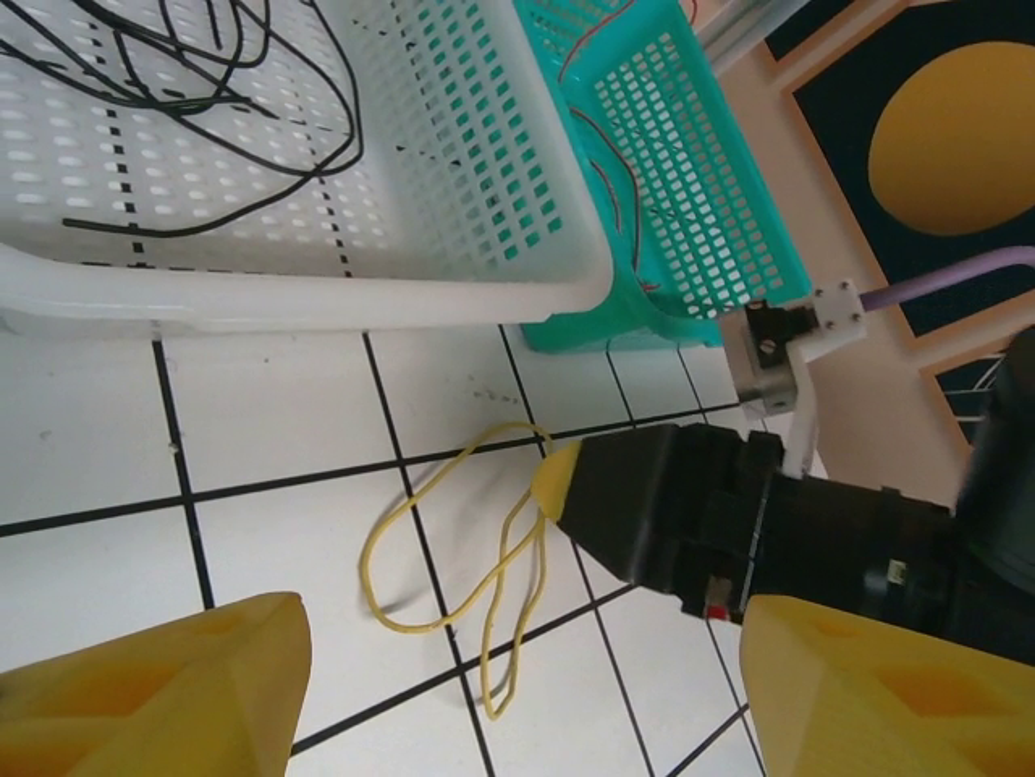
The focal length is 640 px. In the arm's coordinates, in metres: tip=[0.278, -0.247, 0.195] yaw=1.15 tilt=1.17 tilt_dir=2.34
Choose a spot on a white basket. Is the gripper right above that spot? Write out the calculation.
White basket: pixel (461, 222)
Spot straight below the gripper: (156, 714)
Gap right in the picture ≈ 0.074 m
Gap up in the picture ≈ 0.243 m
Picture right, in the arm's axes = (cos(yaw), sin(yaw)) = (cos(1.15), sin(1.15)) = (0.408, 0.913)
Picture up, in the arm's axes = (-sin(yaw), cos(yaw)) = (-0.913, 0.408)
Move = gap right * picture right + gap up * picture up = 0.074 * (0.408, 0.913) + 0.243 * (-0.913, 0.408) = (-0.192, 0.167) m
New position = tip + move = (0.278, -0.247) + (-0.192, 0.167) = (0.086, -0.080) m
Distance to move = sqrt((-0.192)^2 + 0.167^2) = 0.254 m
Lined up (within 0.02 m)? 0.254 >= 0.02, so no
